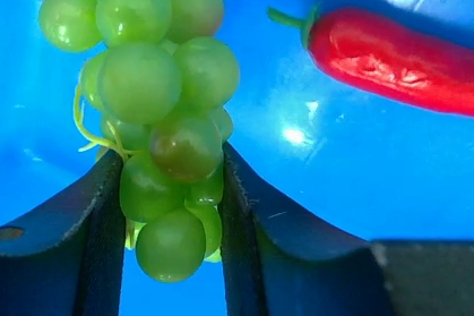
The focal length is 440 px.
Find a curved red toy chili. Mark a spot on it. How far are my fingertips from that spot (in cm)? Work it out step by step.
Where the fingertips would meet: pixel (177, 157), depth ≈ 14.9 cm
Curved red toy chili: pixel (363, 48), depth ≈ 17.5 cm
Forward = object depth − fingertip depth = 17.5 − 14.9 = 2.6 cm
Right of the fingertips ≈ 7.4 cm
Down from the fingertips ≈ -4.0 cm
Straight-line distance = √(forward² + right² + down²) = √(2.6² + 7.4² + (-4.0)²) = 8.8 cm
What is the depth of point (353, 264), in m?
0.038
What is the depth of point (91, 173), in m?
0.125
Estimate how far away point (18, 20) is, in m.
0.224
